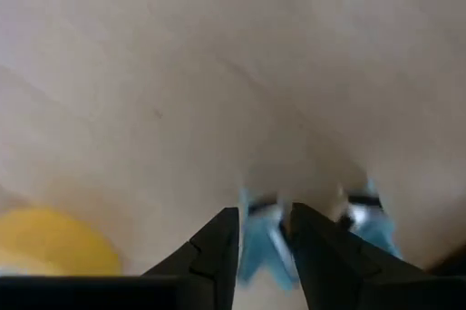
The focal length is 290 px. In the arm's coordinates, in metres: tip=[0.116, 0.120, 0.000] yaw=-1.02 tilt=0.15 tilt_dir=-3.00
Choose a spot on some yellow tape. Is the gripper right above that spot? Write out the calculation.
Yellow tape: pixel (26, 245)
Going straight down, the gripper lands at: (263, 208)
Offset right in the image ~ -0.087 m
Offset up in the image ~ -0.009 m
Image right, in the arm's axes = (cos(yaw), sin(yaw)) = (cos(-1.02), sin(-1.02)) = (0.523, -0.852)
Image up, in the arm's axes = (-sin(yaw), cos(yaw)) = (0.852, 0.523)
Move = offset right * image right + offset up * image up = -0.087 * (0.523, -0.852) + (-0.009) * (0.852, 0.523) = (-0.053, 0.069) m
Goal = tip + move = (0.116, 0.120) + (-0.053, 0.069) = (0.063, 0.189) m
Distance to move = sqrt((-0.053)**2 + 0.069**2) = 0.087 m
Lined up (within 0.02 m)? 0.087 >= 0.02, so no
